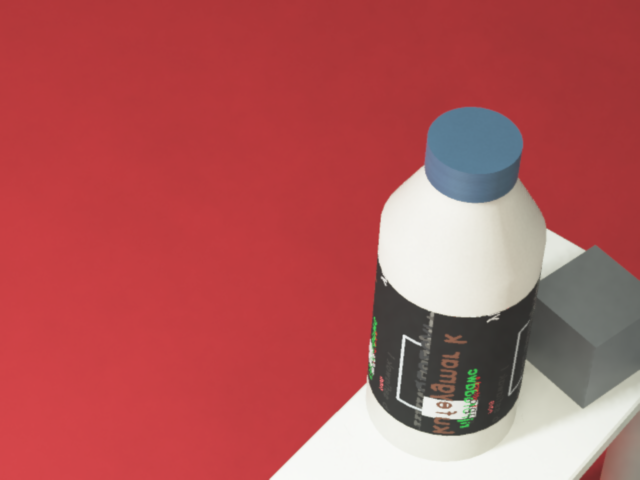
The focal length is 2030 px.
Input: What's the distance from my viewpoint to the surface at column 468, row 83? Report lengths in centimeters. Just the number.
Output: 115.6
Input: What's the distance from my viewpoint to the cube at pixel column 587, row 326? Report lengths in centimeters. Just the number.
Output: 71.3
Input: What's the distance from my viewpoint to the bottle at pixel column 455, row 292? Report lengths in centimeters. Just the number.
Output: 64.8
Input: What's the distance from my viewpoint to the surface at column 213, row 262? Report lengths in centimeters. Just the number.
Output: 105.6
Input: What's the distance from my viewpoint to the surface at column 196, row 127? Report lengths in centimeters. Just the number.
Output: 112.3
